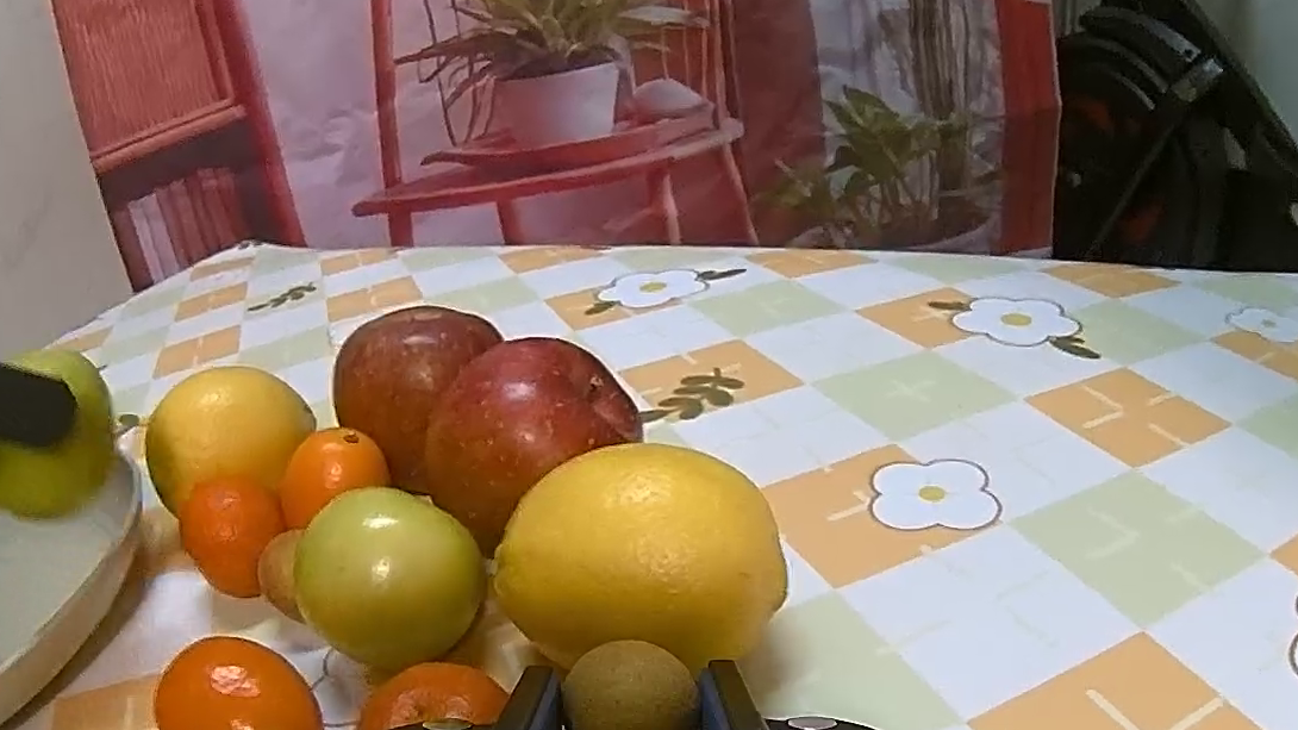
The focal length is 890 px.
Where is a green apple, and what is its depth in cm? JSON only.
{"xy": [386, 580], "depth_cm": 20.1}
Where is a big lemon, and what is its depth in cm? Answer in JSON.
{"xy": [642, 556], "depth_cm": 17.6}
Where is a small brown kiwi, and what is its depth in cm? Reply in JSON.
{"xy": [632, 707], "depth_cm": 13.5}
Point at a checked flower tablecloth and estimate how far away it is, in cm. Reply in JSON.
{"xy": [1089, 503], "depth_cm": 23.5}
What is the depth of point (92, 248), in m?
1.08
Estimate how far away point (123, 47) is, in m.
0.74
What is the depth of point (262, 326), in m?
0.49
